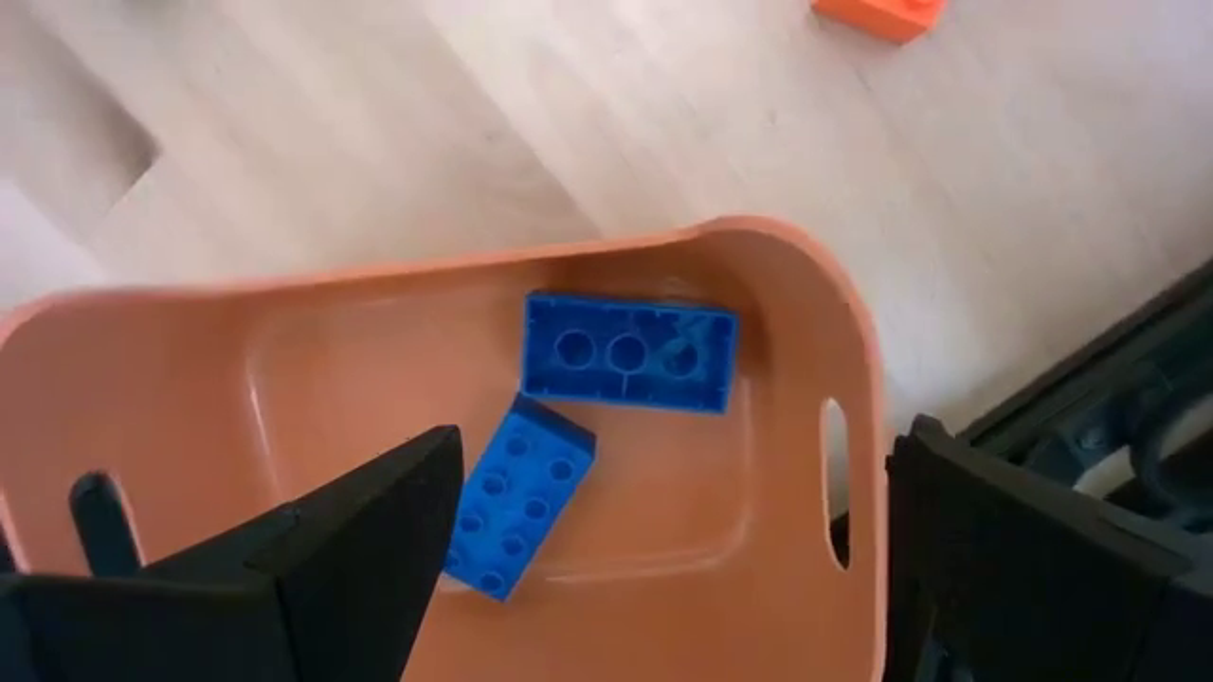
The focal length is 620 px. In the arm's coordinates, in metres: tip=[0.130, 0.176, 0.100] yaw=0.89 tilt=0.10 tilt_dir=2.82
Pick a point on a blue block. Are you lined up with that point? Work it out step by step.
Blue block: pixel (613, 351)
Going straight down, the gripper lands at: (655, 338)
Error right in the image ≈ -0.013 m
Error up in the image ≈ -0.004 m
Image right, in the arm's axes = (cos(yaw), sin(yaw)) = (cos(0.89), sin(0.89)) = (0.629, 0.777)
Image up, in the arm's axes = (-sin(yaw), cos(yaw)) = (-0.777, 0.629)
Move = error right × image right + error up × image up = -0.013 × (0.629, 0.777) + (-0.004) × (-0.777, 0.629) = (-0.005, -0.013) m
Goal = tip + move = (0.130, 0.176) + (-0.005, -0.013) = (0.125, 0.163) m
Distance to move = √((-0.005)² + (-0.013)²) = 0.014 m
Lined up (within 0.02 m)? 0.014 < 0.02, so yes
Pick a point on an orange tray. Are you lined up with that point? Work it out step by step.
Orange tray: pixel (224, 391)
Going straight down, the gripper lands at: (655, 338)
Error right in the image ≈ -0.143 m
Error up in the image ≈ -0.023 m
Image right, in the arm's axes = (cos(yaw), sin(yaw)) = (cos(0.89), sin(0.89)) = (0.629, 0.777)
Image up, in the arm's axes = (-sin(yaw), cos(yaw)) = (-0.777, 0.629)
Move = error right × image right + error up × image up = -0.143 × (0.629, 0.777) + (-0.023) × (-0.777, 0.629) = (-0.072, -0.126) m
Goal = tip + move = (0.130, 0.176) + (-0.072, -0.126) = (0.058, 0.050) m
Distance to move = √((-0.072)² + (-0.126)²) = 0.145 m
Lined up (within 0.02 m)? 0.145 ≥ 0.02, so no
